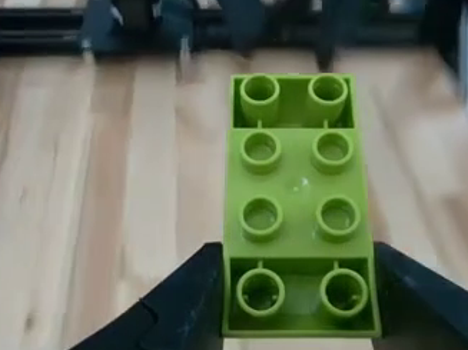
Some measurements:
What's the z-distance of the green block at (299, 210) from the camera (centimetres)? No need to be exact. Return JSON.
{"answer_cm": 10}

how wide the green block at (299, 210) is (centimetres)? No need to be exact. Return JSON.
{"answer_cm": 3}

